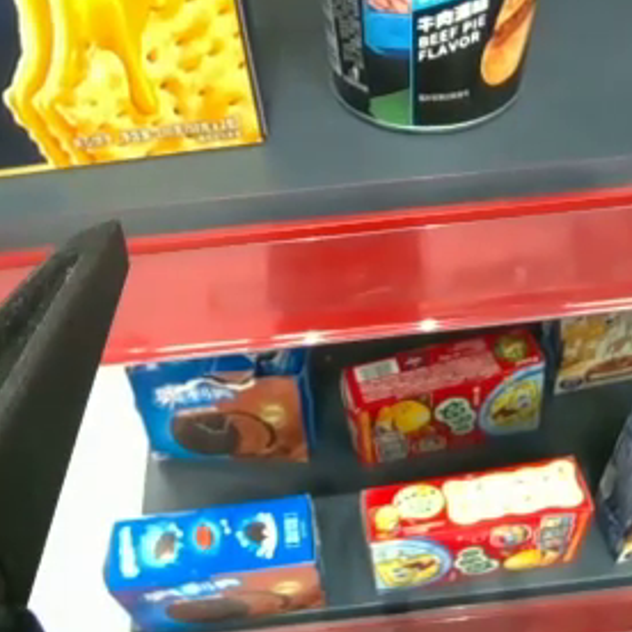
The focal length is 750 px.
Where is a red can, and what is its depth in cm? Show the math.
Pixel: (456, 527)
Opposite edges: (369, 541), (591, 506)
Apparent size = √((591 - 369)² + (541 - 506)²) = 225 px
True size ≈ 15.9 cm
Distance from the camera = focal length · true size / apparent size = 750 · 15.9 / 225 = 53.0 cm
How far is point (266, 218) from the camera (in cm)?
25.8
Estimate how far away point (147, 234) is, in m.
0.257
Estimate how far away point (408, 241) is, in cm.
25.1
